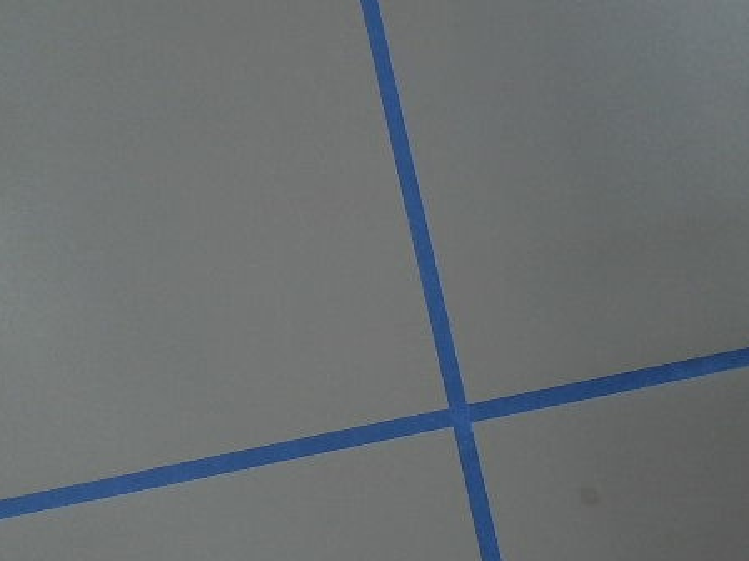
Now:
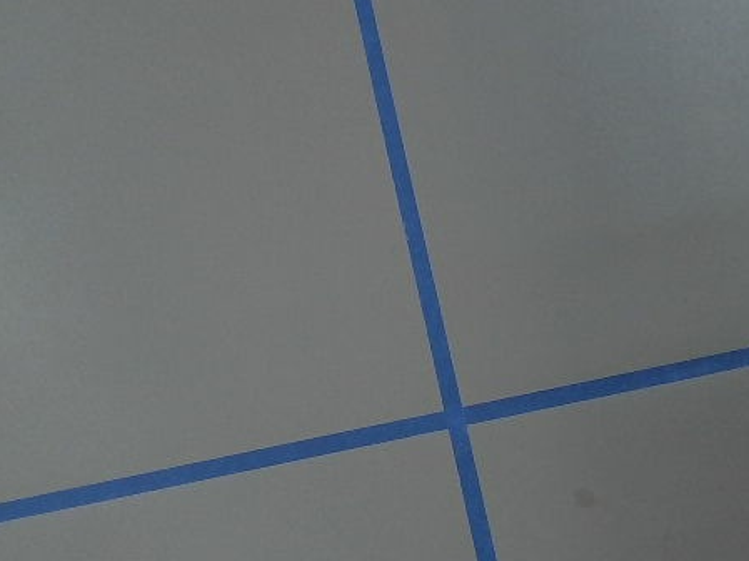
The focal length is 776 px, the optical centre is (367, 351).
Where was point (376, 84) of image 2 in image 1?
[381, 80]
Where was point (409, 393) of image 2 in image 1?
[413, 390]
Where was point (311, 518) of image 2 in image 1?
[314, 516]
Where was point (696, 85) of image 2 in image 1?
[702, 83]
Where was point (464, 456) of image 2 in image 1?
[468, 454]
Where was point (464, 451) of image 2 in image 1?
[469, 449]
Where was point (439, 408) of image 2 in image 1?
[444, 405]
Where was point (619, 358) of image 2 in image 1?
[624, 356]
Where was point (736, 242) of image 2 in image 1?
[742, 241]
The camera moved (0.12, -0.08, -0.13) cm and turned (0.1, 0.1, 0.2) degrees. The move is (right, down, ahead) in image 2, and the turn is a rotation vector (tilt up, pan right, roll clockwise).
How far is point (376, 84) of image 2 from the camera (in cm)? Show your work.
In image 1: (381, 80)
Lens distortion: small
Without the rotation = (381, 80) rotated by (-0.1, -0.1, -0.2) degrees = (379, 81)
Shift in x = 379 − 376 = 3 px, too small to triangulate
Estimated depth ≈ 44.9 cm
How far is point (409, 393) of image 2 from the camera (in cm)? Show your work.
In image 1: (413, 390)
Lens distortion: small
Without the rotation = (413, 390) rotated by (-0.1, -0.1, -0.2) degrees = (412, 391)
Shift in x = 412 − 409 = 3 px, too small to triangulate
Estimated depth ≈ 42.3 cm
